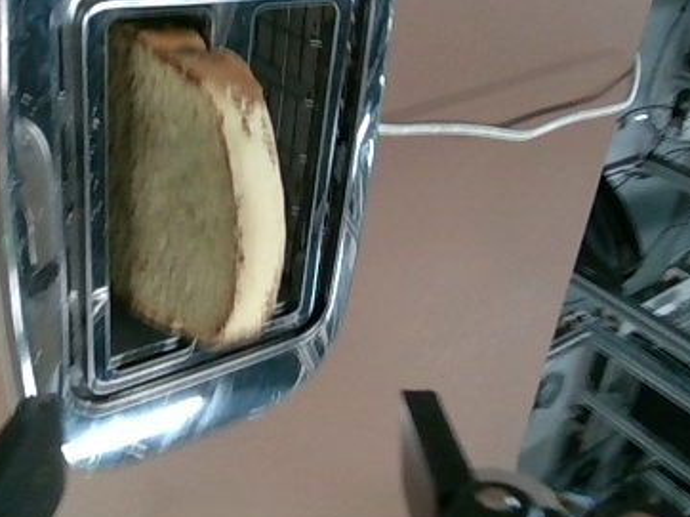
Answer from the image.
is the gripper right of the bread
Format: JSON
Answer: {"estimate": true}
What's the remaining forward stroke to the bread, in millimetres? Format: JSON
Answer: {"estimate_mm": 68}
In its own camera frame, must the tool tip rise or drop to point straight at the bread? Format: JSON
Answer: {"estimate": "up"}
